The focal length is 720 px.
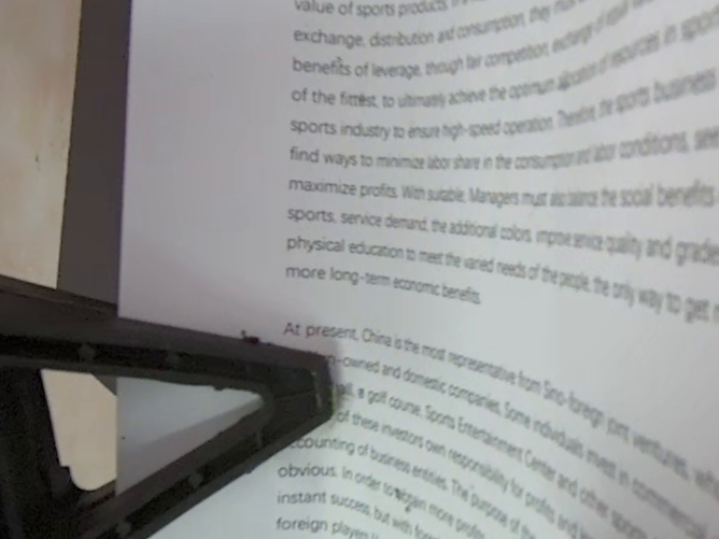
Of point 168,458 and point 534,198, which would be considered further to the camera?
point 168,458

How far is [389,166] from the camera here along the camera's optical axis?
0.527 feet

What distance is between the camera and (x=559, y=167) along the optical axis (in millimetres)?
119

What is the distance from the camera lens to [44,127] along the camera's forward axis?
1.210 ft

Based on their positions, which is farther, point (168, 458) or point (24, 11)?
point (24, 11)

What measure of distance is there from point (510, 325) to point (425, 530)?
0.159ft

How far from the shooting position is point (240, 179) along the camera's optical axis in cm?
20.0

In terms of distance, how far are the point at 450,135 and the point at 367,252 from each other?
34mm

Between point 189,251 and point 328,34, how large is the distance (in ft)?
0.219

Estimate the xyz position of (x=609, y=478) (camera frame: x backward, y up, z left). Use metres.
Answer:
(-0.110, -0.032, -0.039)

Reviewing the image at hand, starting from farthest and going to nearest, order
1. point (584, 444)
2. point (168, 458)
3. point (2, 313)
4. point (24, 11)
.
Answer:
point (24, 11) > point (168, 458) > point (2, 313) > point (584, 444)

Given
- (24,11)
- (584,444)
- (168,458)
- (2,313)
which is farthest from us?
(24,11)

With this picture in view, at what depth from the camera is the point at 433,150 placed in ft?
0.491

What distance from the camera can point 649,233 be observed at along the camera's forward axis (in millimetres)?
99

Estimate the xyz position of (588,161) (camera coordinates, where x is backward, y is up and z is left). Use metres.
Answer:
(-0.112, 0.016, -0.036)

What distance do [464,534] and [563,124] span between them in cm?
7.7

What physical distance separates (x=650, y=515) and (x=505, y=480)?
0.033m

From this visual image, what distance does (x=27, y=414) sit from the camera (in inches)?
7.15

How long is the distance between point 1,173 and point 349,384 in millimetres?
293

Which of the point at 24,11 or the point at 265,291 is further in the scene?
the point at 24,11

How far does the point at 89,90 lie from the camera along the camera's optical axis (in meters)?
0.321

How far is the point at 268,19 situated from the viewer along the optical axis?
194 millimetres

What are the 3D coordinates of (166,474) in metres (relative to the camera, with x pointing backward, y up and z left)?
(-0.175, -0.041, 0.037)
